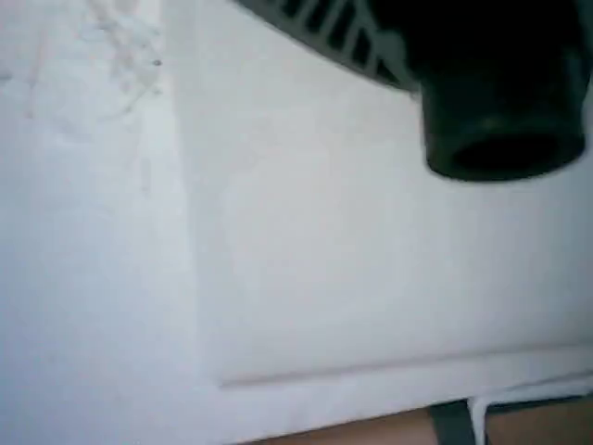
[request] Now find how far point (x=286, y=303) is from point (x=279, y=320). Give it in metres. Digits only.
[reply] 0.014
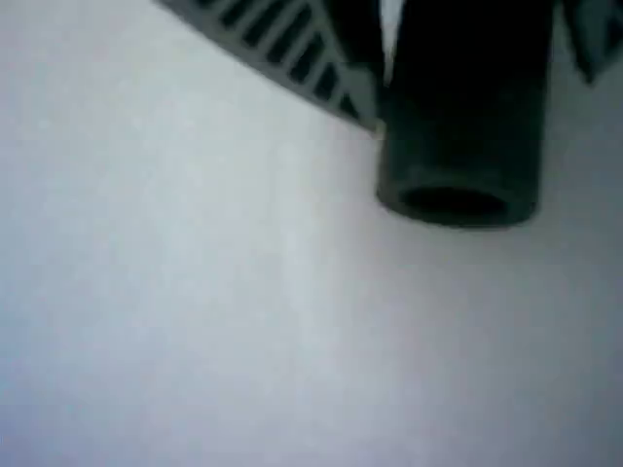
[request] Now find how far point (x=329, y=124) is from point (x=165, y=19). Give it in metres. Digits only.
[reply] 0.063
